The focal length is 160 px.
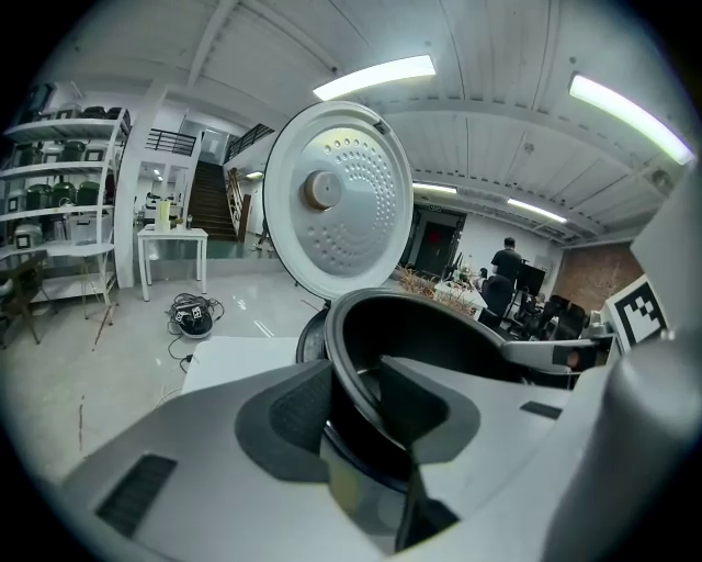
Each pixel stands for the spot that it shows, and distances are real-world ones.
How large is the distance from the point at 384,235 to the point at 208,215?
547.4 cm

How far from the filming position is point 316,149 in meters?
0.15

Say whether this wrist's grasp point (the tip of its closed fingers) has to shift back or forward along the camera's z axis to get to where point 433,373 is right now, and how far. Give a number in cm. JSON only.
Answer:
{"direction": "back", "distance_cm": 3.4}

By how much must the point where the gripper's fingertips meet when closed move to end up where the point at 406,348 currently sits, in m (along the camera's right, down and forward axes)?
(0.053, 0.029, 0.074)

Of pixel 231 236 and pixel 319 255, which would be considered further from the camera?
pixel 231 236

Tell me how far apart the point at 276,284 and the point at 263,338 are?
8.164 feet

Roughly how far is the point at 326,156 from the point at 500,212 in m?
5.07

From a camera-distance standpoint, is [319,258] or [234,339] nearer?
[319,258]

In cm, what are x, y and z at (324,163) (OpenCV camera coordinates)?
(-3.4, -12.8, 15.9)

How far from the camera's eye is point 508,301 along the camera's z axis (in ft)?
5.63

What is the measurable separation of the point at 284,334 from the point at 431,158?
3.66m

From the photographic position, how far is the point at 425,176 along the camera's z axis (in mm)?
3114

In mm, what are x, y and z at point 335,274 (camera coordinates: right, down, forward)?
(-27, -6, 221)

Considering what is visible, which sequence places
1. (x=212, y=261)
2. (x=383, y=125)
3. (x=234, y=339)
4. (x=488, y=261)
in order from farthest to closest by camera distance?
1. (x=488, y=261)
2. (x=212, y=261)
3. (x=234, y=339)
4. (x=383, y=125)

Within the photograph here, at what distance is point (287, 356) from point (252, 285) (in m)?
2.45

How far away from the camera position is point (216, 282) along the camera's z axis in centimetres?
204.2

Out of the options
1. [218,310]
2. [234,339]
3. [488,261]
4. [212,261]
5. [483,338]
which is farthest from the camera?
[488,261]

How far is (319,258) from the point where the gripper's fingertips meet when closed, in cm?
12.7

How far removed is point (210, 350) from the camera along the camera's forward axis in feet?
0.97

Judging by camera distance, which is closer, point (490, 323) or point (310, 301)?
point (490, 323)

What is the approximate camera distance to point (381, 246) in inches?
11.11

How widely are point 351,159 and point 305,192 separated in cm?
8.1

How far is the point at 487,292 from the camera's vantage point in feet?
5.99

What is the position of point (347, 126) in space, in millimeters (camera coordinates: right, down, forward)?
(-10, -184, 158)

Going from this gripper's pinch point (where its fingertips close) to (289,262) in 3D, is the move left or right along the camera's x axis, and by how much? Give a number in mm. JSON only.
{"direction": "left", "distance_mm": 73}

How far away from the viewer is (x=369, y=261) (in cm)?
26.9

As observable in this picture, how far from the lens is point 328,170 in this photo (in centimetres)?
16.6
